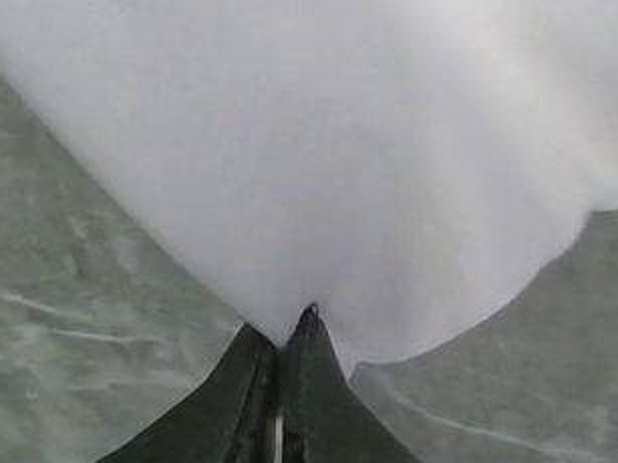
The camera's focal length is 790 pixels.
Can you tell how far point <417, 359> is from the camera? Measure in cm.
About 20.0 cm from the camera.
distance from camera to point <534, 351>? Measure in cm.
I'd estimate 19.7 cm.
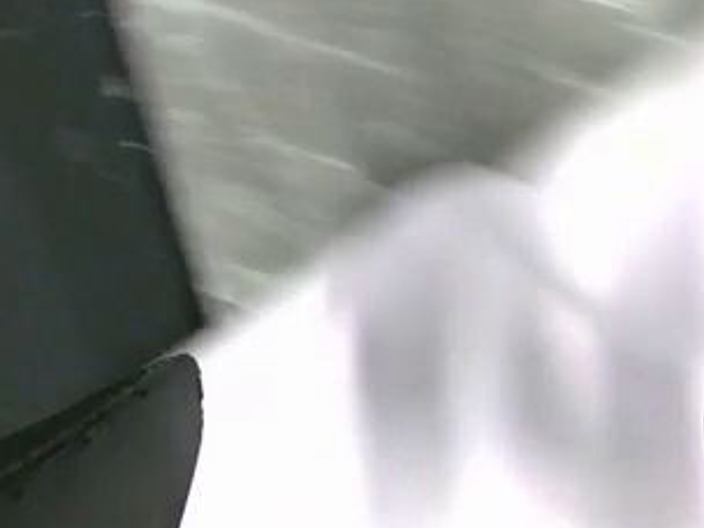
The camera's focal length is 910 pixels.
Can you tell how far point <5, 445> is from the camera? Measure in cm.
About 11.0 cm from the camera.
distance from camera to point <568, 17>? Measure in cm.
I'd estimate 17.5 cm.
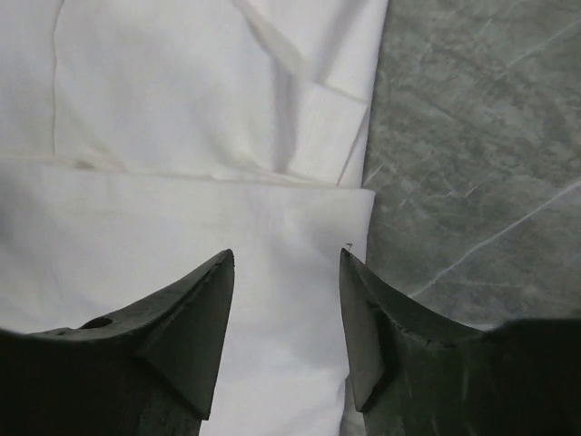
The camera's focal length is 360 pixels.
Can you tell how far point <371, 247> is from the camera? Measure in cm.
About 22.1 cm from the camera.
distance from camera to point <194, 290>? Measure in cm.
I'd estimate 10.0 cm.
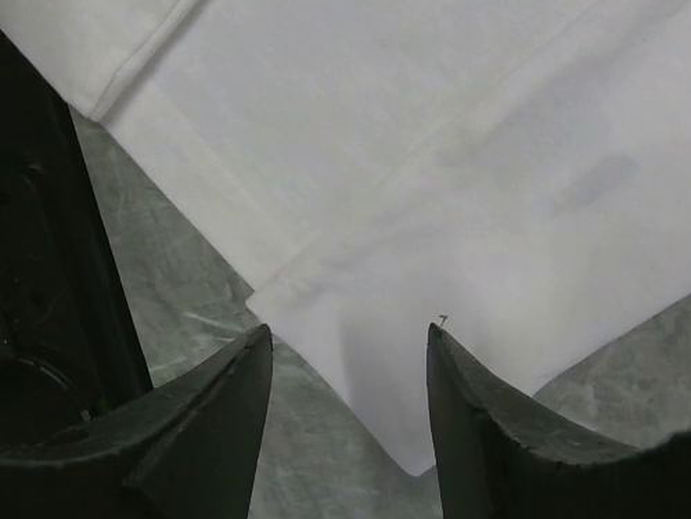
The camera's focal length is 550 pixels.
Can you tell how far point <74, 348> is from the camera? Measure in cm.
About 22.1 cm from the camera.
distance from camera to point <337, 478>? Measure in cm.
I'd estimate 22.8 cm.
